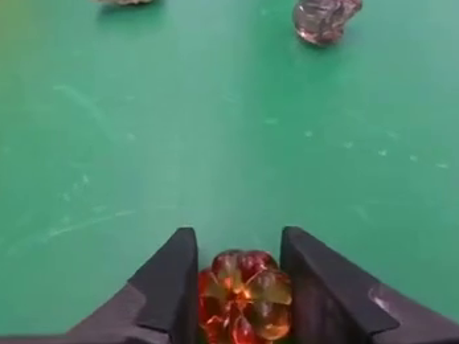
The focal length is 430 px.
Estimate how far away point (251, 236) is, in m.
0.11
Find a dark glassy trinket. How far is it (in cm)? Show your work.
Location: (323, 12)
Edge pixels: (294, 19), (349, 19)
Apparent size = 349 − 294 = 55 px
Real size ≈ 2.0 cm
Depth = focal length × real size ÷ apparent size = 430 × 2.0 ÷ 55 = 15.6 cm
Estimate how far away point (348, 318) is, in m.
0.07
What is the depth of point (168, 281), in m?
0.08
